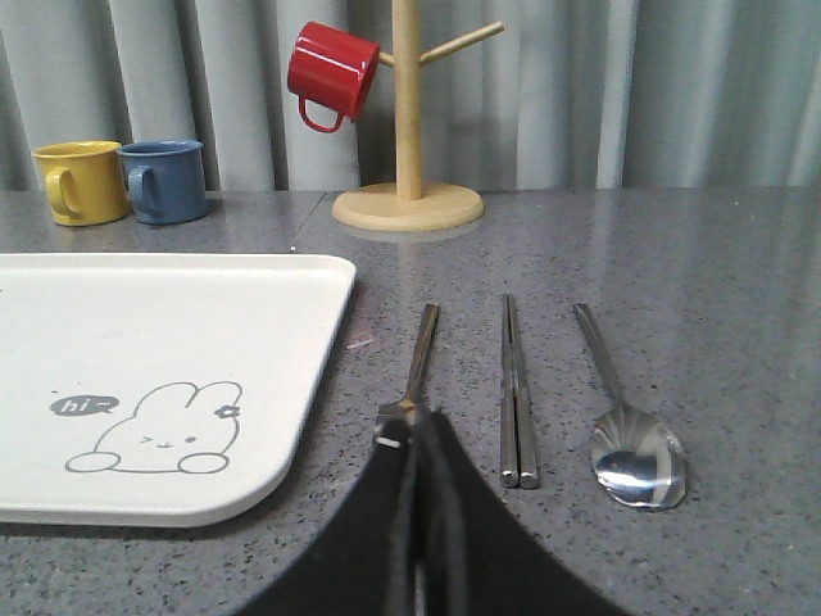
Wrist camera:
Prompt: Forward distance along the approach axis, fingertips to the steel spoon at (629, 443) (centimetres)?
Response: about 12.9 cm

Prompt: Forward distance along the approach axis, fingertips to the steel fork at (417, 366) (centimetres)?
Response: about 19.8 cm

Prompt: left shift needed to align gripper with the steel spoon at (629, 443)? (yes/no)
Response: no

Prompt: Is the arm lined up on the steel fork at (417, 366), give or take 4 cm? (yes/no)
Response: no

